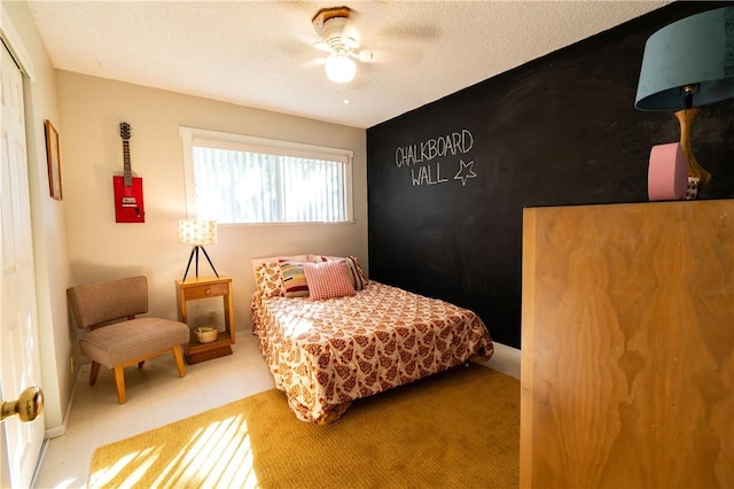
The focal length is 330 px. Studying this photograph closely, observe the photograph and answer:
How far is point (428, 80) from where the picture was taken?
2.86 metres

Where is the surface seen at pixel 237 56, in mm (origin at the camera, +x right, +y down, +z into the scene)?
(-930, -1352, 2369)

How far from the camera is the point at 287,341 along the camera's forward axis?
220cm

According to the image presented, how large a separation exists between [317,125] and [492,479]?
364 cm

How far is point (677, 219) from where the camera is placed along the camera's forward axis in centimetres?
72

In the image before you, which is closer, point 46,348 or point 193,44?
point 46,348

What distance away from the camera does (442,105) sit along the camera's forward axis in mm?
3318

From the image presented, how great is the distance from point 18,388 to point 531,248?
1992mm

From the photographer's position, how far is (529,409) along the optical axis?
100 centimetres

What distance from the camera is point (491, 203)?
2.96 metres

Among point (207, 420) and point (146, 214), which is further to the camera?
point (146, 214)

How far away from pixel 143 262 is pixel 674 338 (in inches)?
137

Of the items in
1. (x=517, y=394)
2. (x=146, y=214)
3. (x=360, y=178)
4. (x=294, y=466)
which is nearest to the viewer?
(x=294, y=466)

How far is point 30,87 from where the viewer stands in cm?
177

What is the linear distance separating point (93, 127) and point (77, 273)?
3.91 ft

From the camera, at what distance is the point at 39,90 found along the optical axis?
194cm

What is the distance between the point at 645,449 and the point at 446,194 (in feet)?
9.06

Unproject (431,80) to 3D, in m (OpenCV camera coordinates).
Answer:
(0.56, -1.42, 2.87)

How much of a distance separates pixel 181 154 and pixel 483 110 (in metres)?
2.80

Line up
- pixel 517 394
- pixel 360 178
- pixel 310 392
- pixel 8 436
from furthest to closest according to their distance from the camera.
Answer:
pixel 360 178 > pixel 517 394 > pixel 310 392 > pixel 8 436

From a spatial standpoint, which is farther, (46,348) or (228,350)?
(228,350)

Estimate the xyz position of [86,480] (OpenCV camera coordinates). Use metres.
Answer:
(-1.34, 1.12, 1.57)

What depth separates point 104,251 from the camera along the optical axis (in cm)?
277
